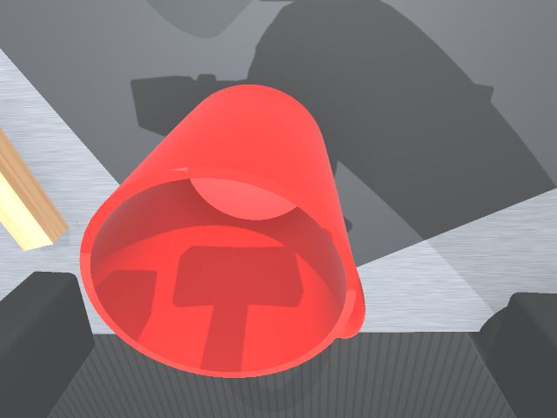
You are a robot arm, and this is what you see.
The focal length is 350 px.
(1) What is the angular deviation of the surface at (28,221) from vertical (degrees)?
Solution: 90 degrees.
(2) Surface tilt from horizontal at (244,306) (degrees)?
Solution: 90 degrees.
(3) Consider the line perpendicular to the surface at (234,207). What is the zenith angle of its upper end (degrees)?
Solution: 0 degrees.
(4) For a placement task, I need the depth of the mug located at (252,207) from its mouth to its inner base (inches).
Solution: 4 inches.
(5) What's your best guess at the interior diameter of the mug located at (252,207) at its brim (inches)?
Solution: 3 inches.
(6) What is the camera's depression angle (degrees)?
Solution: 60 degrees.
